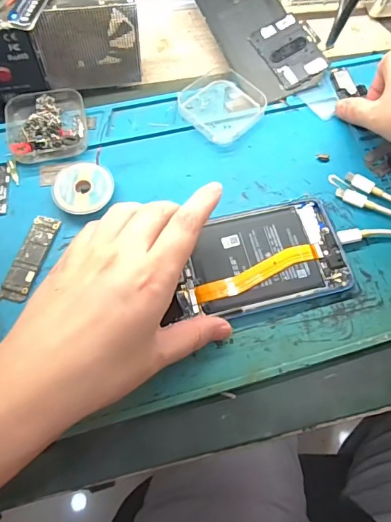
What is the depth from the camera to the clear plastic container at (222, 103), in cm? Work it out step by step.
Edge pixels: (195, 80), (248, 131)
Actual size across the line of sight: about 6.4 cm
Size in pixels = sqrt((248 - 195)^2 + (131 - 80)^2) = 74 px
Focal length: about 440 px
Distance = focal length * actual size / size in pixels = 440 * 6.4 / 74 = 38.1 cm
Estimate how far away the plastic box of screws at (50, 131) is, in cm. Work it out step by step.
Edge pixels: (5, 126), (87, 126)
Actual size across the line of sight: about 6.7 cm
Size in pixels = 87 - 5 = 82 px
Distance = focal length * actual size / size in pixels = 440 * 6.7 / 82 = 36.0 cm
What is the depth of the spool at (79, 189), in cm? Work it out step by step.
Edge pixels: (52, 189), (114, 189)
Actual size across the line of sight: about 4.8 cm
Size in pixels = 114 - 52 = 62 px
Distance = focal length * actual size / size in pixels = 440 * 4.8 / 62 = 34.1 cm
